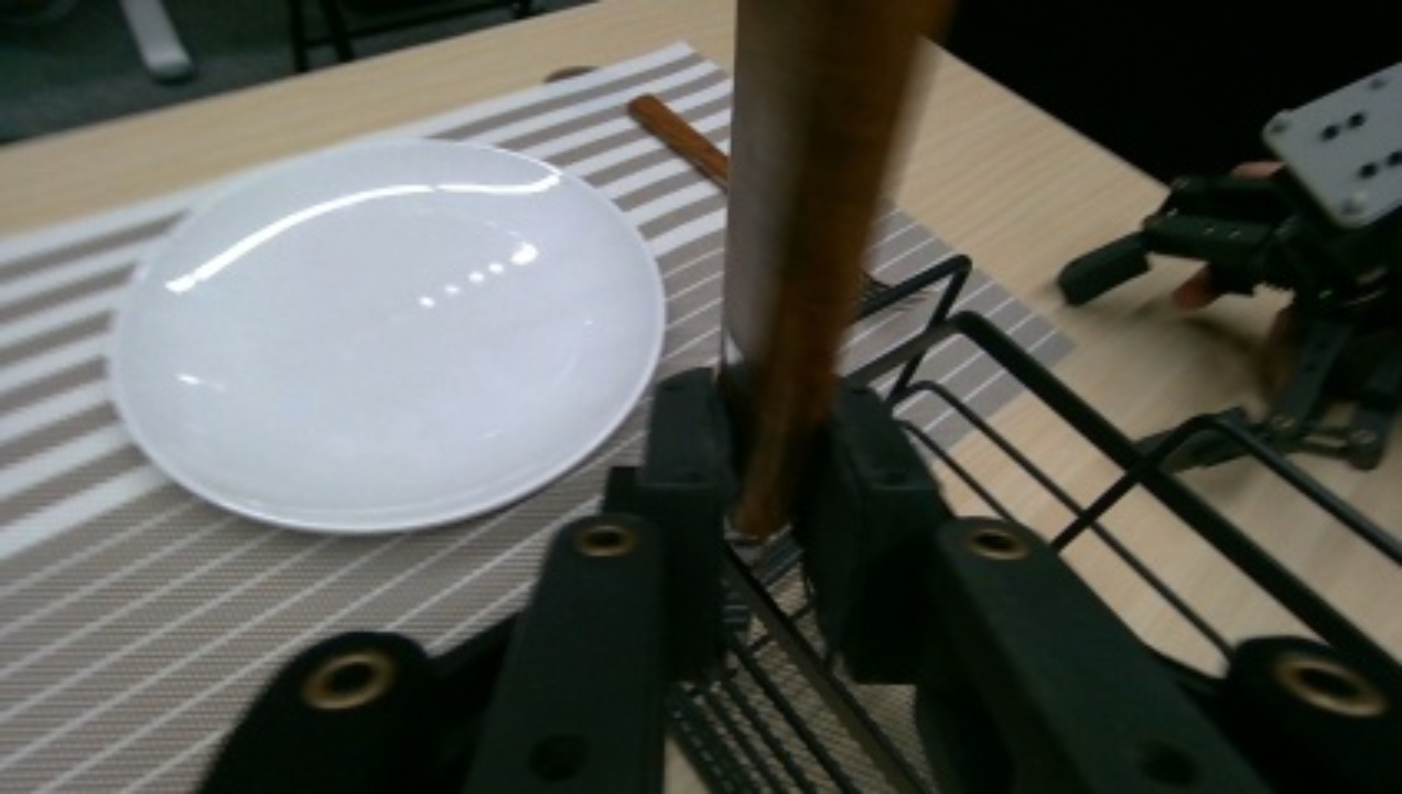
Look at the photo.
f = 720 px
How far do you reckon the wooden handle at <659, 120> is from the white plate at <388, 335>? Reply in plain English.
The wooden handle at <659, 120> and the white plate at <388, 335> sit about 7.5 inches from each other.
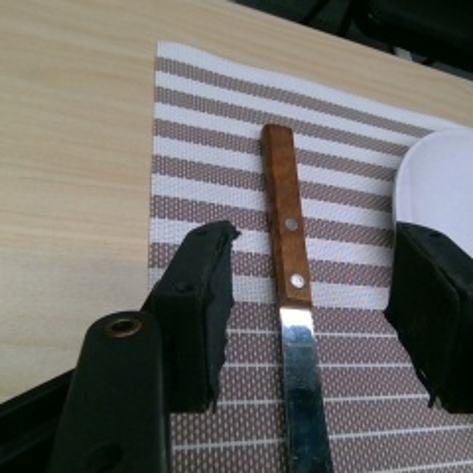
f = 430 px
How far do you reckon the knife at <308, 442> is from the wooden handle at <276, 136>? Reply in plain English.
The knife at <308, 442> and the wooden handle at <276, 136> sit about 5.4 inches from each other.
